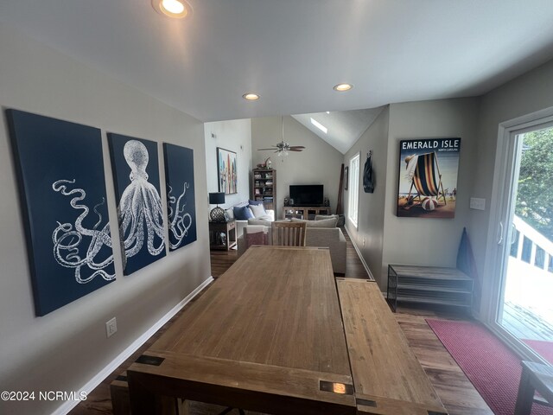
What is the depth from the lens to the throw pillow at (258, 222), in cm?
367.4
